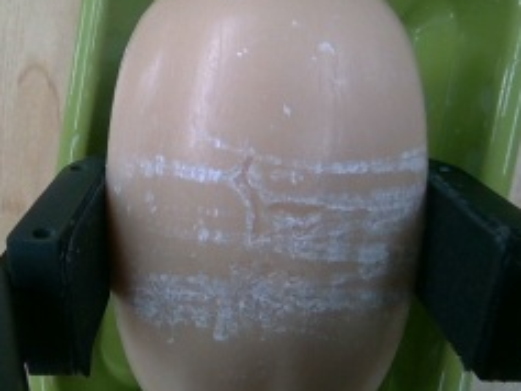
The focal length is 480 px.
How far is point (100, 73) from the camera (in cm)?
10.3
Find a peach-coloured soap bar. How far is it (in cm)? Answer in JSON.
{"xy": [269, 205], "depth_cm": 7.5}
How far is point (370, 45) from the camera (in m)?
0.08
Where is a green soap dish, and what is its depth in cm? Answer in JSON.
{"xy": [513, 18], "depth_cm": 8.9}
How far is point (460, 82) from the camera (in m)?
0.10
